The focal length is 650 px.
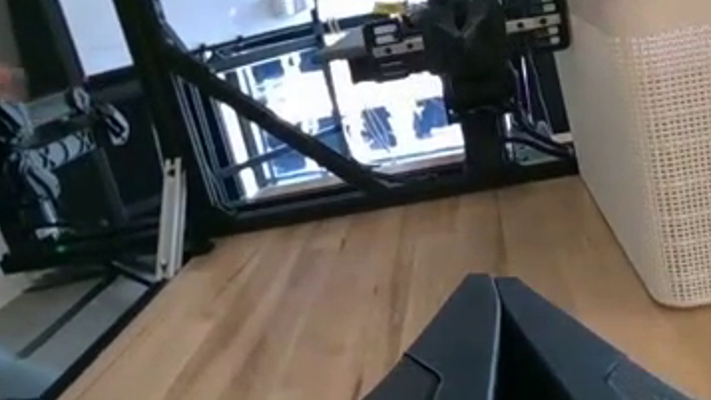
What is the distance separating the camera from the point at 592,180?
596 millimetres

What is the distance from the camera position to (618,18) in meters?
0.35

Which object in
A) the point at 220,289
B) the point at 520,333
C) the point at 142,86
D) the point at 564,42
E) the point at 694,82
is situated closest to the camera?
the point at 520,333

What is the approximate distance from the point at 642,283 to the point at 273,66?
121.45 inches

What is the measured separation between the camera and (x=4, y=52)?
10.480ft

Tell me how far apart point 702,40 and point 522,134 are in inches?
16.44

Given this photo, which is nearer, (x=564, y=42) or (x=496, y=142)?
(x=564, y=42)

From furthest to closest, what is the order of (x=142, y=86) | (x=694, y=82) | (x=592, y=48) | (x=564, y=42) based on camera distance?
(x=142, y=86)
(x=564, y=42)
(x=592, y=48)
(x=694, y=82)

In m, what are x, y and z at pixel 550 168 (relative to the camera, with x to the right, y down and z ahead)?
(0.230, -0.037, 0.736)

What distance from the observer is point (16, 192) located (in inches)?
34.11

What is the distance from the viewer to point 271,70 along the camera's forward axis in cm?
338.8

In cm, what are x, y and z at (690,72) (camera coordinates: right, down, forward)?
(19.5, -7.4, 35.5)

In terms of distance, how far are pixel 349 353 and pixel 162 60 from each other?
447mm

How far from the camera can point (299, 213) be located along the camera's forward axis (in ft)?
2.63

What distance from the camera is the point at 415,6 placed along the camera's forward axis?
0.57 metres

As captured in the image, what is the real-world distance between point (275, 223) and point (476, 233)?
281 mm

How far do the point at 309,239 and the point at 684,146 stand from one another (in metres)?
0.45

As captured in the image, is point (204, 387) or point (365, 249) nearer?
point (204, 387)

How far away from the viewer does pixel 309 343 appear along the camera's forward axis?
511 millimetres

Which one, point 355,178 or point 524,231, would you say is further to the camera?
point 355,178

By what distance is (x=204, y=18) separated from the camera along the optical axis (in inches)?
126.05

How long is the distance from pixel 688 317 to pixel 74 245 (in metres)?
0.77

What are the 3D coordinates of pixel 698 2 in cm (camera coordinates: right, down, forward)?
(19.2, -11.1, 33.9)
